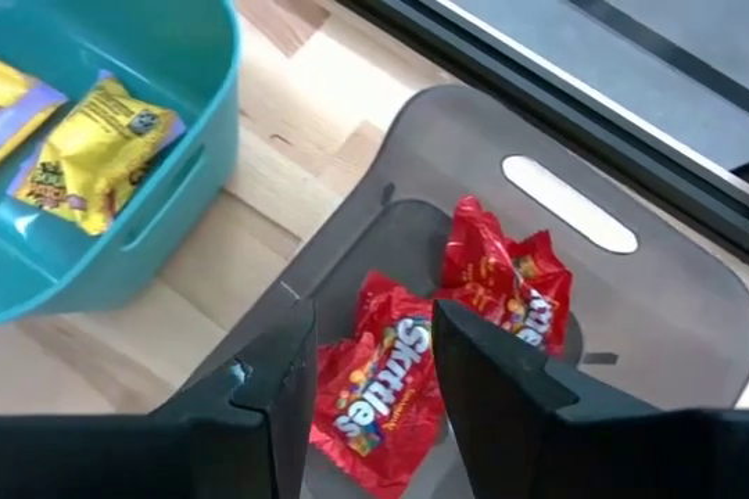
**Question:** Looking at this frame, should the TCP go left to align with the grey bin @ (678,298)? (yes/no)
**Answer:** No

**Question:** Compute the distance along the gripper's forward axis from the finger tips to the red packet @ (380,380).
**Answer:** 6.3 cm

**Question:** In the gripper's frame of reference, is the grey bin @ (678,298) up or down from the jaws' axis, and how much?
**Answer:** Down: 2.3 cm

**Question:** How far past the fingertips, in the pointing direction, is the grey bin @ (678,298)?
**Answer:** 5.9 cm

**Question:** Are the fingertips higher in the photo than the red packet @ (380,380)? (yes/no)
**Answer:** Yes

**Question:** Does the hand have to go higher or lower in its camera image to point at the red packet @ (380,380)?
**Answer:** Down

